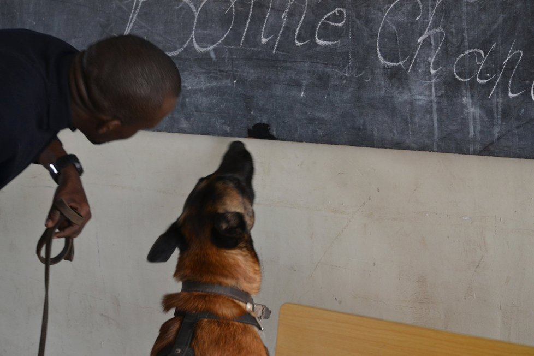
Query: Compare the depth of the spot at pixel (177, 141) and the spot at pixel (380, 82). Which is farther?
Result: the spot at pixel (177, 141)
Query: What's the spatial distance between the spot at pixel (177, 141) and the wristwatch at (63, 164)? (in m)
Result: 0.38 m
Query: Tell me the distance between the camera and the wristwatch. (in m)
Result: 1.46 m
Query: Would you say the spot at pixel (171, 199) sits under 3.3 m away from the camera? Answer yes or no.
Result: yes
